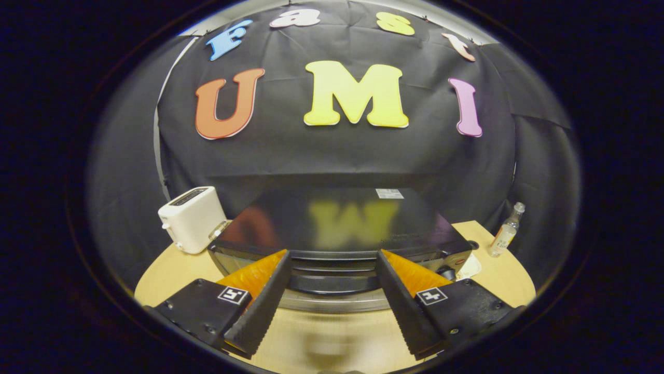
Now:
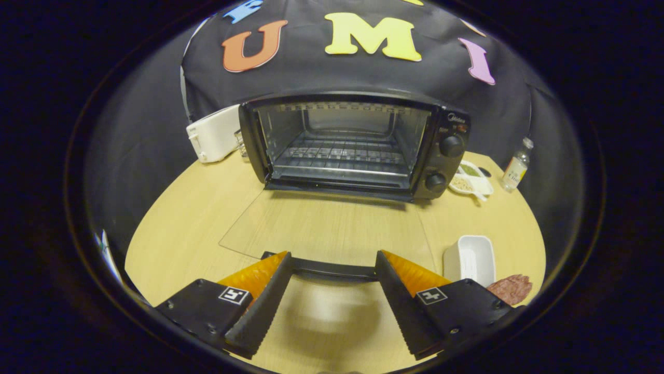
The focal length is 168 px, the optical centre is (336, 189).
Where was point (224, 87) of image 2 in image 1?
[197, 156]
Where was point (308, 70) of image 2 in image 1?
[285, 149]
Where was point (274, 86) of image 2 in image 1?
[248, 166]
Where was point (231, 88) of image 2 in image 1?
[203, 159]
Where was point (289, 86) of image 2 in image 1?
[264, 168]
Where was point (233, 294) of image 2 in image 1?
on the gripper
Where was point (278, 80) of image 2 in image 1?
[253, 158]
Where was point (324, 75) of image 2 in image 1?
[303, 155]
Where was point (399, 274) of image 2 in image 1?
on the gripper
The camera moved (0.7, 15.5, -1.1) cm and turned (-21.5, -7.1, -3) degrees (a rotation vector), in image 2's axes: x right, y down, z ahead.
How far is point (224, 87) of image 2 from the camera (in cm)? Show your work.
In image 1: (197, 156)
Lens distortion: too large to triangulate
Depth by eye: about 44.7 cm
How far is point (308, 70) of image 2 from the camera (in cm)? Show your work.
In image 1: (285, 149)
Lens distortion: too large to triangulate
Depth by eye: about 44.2 cm
